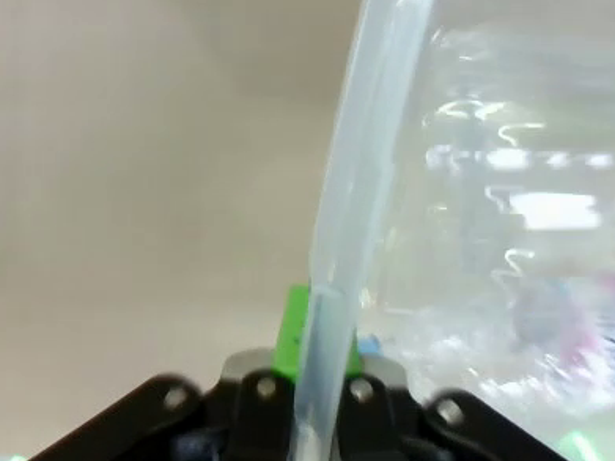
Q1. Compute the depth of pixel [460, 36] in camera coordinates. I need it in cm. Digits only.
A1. 29.3

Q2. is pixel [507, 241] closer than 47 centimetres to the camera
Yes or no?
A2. yes

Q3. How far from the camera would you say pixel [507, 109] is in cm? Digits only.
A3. 30.9

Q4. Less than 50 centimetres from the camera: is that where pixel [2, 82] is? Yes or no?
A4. yes

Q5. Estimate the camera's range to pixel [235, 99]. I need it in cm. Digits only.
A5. 29.8

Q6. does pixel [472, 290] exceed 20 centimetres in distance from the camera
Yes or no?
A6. yes

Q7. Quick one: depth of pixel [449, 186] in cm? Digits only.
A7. 31.6

